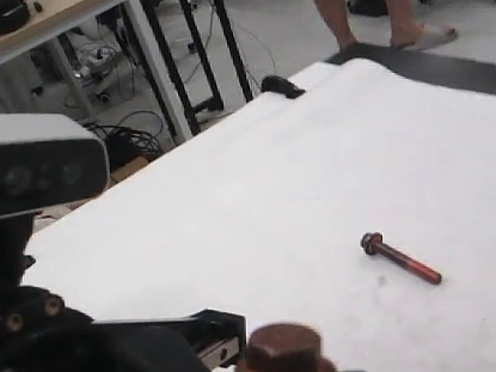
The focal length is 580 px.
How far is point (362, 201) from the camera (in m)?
0.561
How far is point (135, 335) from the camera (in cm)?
16.7
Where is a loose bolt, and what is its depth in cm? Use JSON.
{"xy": [400, 258], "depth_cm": 47.1}
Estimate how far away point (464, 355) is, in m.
0.397
